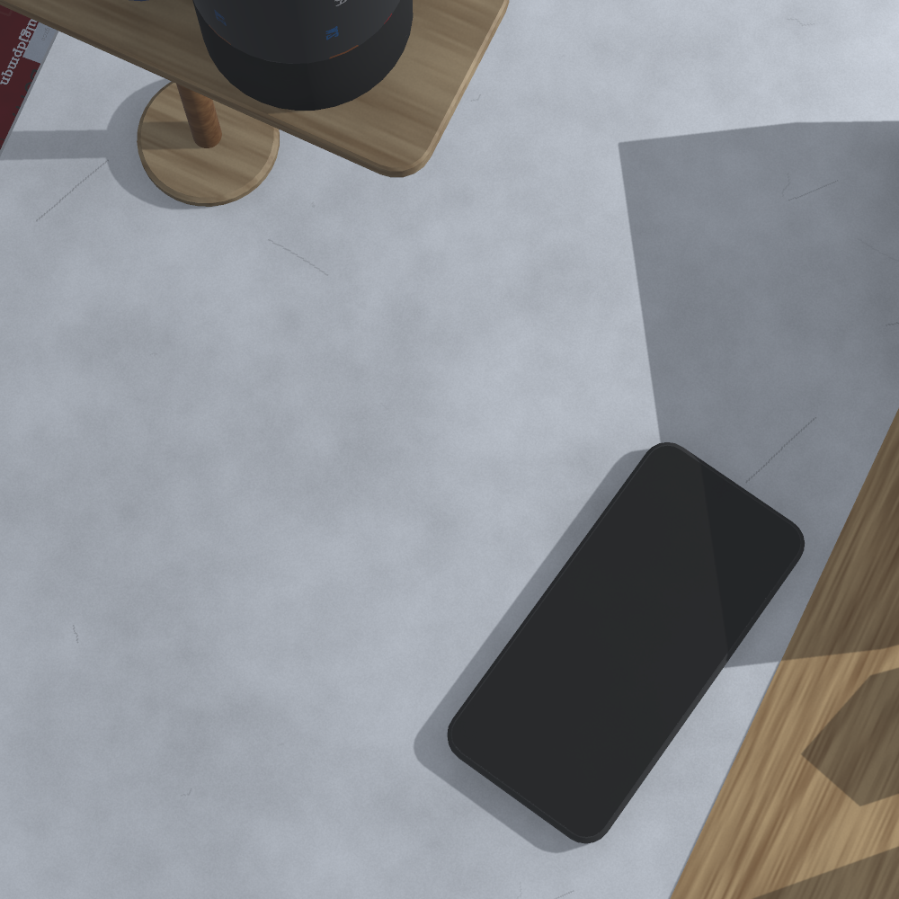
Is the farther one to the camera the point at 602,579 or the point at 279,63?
the point at 602,579

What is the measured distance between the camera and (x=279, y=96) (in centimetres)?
84.6

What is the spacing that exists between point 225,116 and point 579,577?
255 mm

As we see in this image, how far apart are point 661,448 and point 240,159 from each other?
0.221 metres

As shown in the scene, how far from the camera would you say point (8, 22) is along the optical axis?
6.254 feet

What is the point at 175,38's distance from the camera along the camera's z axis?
86.4 cm

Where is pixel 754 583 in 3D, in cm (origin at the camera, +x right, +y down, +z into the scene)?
(12.5, 5.5, 99.7)

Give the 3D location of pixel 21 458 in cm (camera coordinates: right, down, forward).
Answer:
(-18.1, 0.4, 102.5)

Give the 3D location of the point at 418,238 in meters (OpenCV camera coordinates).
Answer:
(-0.013, -0.091, 1.047)

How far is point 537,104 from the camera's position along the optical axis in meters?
1.063

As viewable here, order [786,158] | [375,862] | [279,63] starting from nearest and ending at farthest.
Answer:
1. [279,63]
2. [375,862]
3. [786,158]

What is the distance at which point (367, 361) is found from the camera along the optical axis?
3.390ft

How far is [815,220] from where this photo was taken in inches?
41.19

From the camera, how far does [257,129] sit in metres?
1.053

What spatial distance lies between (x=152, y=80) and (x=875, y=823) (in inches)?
17.48

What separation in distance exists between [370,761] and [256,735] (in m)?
0.048

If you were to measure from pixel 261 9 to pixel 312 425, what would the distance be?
0.280 meters

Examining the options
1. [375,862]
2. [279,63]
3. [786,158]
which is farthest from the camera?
[786,158]

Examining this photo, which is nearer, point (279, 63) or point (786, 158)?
point (279, 63)

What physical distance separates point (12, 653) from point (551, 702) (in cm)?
22.3

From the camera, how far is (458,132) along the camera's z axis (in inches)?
41.73

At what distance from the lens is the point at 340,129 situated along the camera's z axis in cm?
85.4

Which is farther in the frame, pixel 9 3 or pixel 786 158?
pixel 786 158
